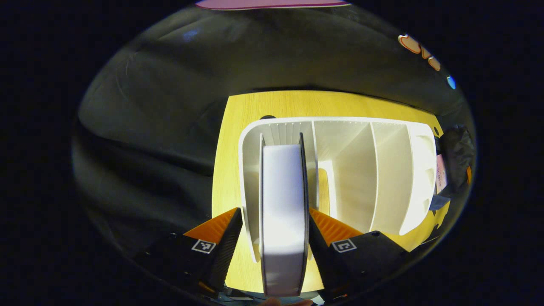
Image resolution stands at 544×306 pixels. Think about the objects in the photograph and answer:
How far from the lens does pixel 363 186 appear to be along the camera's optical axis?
0.168 m

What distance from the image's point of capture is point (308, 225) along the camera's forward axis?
103 mm

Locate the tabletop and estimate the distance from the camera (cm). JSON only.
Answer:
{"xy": [272, 104], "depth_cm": 36.0}

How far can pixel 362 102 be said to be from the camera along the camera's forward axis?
14.01 inches

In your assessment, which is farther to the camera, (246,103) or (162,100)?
(246,103)

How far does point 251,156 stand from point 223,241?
0.369ft

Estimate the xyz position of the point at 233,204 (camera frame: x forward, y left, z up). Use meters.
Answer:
(0.284, 0.088, -0.126)

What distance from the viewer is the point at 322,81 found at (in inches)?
11.85

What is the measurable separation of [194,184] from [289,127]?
0.580 m

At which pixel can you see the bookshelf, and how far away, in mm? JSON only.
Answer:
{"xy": [382, 178], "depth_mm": 202}

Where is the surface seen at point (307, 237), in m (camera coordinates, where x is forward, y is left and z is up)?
(0.097, -0.031, -0.081)

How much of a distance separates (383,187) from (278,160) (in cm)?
23.3

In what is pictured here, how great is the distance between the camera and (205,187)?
0.609 m

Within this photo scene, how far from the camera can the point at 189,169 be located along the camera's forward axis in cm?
53.2

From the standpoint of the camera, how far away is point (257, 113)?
35.5 centimetres

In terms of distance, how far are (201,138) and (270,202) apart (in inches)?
16.74

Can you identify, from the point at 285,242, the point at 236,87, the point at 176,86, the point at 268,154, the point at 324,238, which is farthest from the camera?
the point at 236,87

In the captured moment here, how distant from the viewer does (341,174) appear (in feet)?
0.861

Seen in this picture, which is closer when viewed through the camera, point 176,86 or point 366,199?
point 366,199
